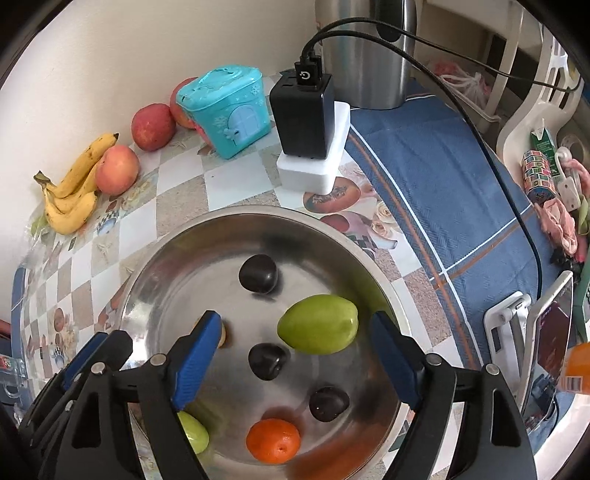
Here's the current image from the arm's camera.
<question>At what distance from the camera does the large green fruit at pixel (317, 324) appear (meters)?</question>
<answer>0.126</answer>
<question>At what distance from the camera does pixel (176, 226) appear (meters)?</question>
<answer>0.206</answer>
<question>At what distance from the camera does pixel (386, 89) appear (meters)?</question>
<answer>0.211</answer>
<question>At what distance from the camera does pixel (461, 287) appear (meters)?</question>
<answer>0.148</answer>
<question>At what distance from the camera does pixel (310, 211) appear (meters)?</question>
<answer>0.194</answer>
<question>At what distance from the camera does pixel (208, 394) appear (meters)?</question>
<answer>0.148</answer>
